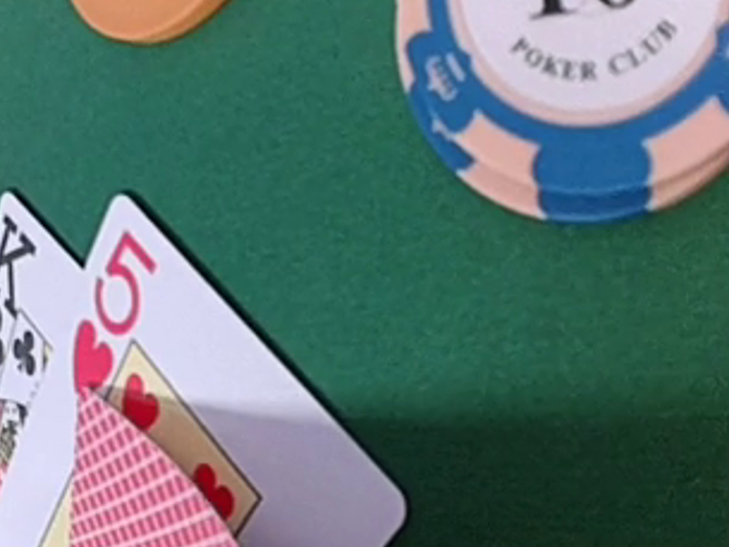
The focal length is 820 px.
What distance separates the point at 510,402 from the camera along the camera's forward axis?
0.080m

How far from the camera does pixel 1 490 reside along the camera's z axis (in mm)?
140

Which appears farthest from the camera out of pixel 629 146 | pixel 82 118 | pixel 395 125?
pixel 82 118

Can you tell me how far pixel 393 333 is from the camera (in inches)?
3.49

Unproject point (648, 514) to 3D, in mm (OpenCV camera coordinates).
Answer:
(27, 22, 72)

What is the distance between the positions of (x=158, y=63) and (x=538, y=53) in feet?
0.198

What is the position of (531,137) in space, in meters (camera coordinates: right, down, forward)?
(0.015, -0.012, 0.072)

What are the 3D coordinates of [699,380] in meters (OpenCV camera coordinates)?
(0.030, 0.009, 0.069)

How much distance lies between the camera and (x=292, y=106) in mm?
97

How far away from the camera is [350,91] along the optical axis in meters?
0.092

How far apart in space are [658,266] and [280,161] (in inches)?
1.85

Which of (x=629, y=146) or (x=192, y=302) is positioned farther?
(x=192, y=302)

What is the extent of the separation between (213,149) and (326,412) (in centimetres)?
3.7

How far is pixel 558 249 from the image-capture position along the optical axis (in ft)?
0.254

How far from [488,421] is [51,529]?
8.7 centimetres

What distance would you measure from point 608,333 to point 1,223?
10.9 centimetres

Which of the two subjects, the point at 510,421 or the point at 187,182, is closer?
the point at 510,421

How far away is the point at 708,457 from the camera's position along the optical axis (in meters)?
0.069

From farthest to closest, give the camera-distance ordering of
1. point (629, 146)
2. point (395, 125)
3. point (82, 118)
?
1. point (82, 118)
2. point (395, 125)
3. point (629, 146)

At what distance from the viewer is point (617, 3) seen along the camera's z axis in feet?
0.219

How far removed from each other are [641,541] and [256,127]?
0.065 meters

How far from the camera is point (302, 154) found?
0.096 metres

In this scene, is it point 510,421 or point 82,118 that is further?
point 82,118
